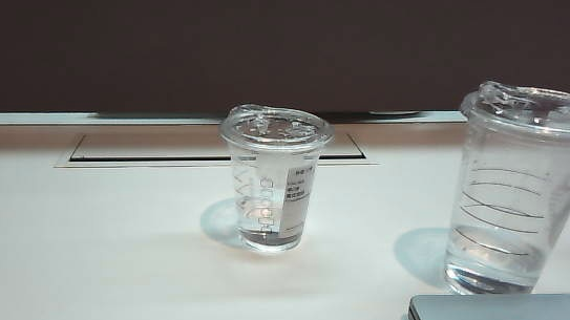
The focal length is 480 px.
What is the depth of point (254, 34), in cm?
63.4
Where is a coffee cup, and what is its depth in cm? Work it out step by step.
Pixel: (509, 194)
Endpoints: (501, 292), (523, 87)
Apparent size = √((523 - 501)² + (292 - 87)²) = 206 px
Physical size ≈ 14.8 cm
Depth = focal length × physical size / apparent size = 480 × 14.8 / 206 = 34.5 cm
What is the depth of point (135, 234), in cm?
44.8
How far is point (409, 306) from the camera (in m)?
0.338
